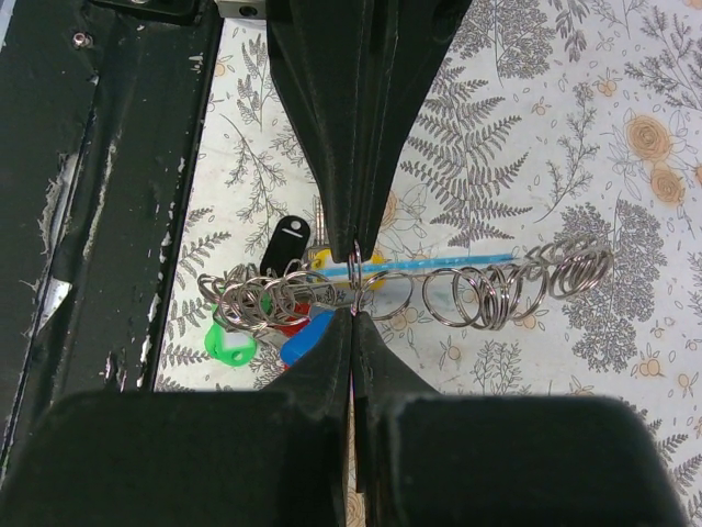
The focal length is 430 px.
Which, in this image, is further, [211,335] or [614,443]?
[211,335]

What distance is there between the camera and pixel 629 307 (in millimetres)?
300

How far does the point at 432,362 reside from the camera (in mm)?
269

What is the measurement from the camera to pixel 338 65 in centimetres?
10.5

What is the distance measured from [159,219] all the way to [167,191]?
0.72 inches

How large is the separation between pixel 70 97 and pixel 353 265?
9.36 inches

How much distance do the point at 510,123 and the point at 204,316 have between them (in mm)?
254

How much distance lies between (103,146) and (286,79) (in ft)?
0.584

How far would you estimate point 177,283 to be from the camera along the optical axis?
0.255m

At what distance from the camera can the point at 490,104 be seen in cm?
31.8

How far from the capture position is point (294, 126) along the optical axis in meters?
0.151

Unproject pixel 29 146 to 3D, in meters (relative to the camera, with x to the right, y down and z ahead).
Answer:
(-0.196, -0.073, 0.255)

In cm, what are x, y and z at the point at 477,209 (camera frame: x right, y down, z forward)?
(8.5, -4.1, 29.8)

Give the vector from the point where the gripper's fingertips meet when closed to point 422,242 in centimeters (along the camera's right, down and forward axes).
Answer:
(4.6, -3.6, 13.7)

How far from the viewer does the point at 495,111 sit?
0.318 metres

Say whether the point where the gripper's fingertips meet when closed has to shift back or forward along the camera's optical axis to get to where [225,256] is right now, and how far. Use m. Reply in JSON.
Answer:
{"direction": "forward", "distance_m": 0.114}

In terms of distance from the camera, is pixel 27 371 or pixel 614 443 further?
pixel 27 371

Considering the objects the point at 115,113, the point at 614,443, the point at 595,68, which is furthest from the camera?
the point at 595,68

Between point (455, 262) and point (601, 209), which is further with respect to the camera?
point (601, 209)

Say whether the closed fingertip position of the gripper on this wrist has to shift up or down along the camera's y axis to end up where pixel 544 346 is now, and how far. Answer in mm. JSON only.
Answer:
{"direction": "down", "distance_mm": 33}

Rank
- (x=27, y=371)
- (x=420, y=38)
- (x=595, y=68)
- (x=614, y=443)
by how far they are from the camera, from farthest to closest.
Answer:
(x=595, y=68) > (x=27, y=371) > (x=420, y=38) > (x=614, y=443)

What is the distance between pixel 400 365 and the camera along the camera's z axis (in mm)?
96

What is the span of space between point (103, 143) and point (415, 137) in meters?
0.203

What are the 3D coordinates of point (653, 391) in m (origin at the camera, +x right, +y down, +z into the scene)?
(0.203, 0.084, 0.289)

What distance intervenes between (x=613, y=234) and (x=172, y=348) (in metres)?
0.309

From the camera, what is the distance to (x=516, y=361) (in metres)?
0.278

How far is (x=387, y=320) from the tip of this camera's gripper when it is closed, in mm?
124
